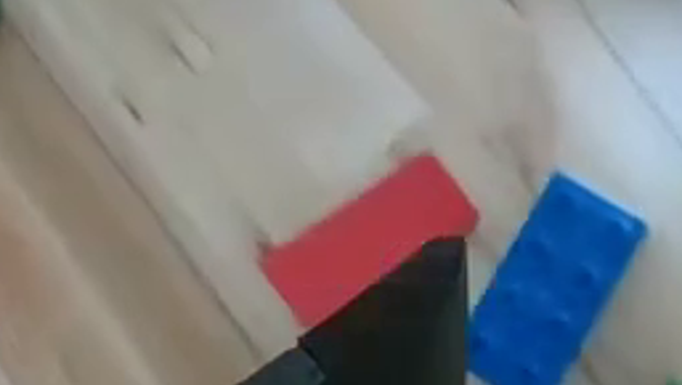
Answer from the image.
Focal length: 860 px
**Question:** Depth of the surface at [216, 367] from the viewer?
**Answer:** about 30.6 cm

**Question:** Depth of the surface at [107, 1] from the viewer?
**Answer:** about 34.0 cm

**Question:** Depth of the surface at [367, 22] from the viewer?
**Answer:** about 30.0 cm

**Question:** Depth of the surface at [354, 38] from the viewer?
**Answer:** about 30.1 cm

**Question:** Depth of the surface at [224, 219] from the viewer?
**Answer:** about 31.2 cm

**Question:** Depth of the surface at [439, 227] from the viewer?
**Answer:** about 27.5 cm

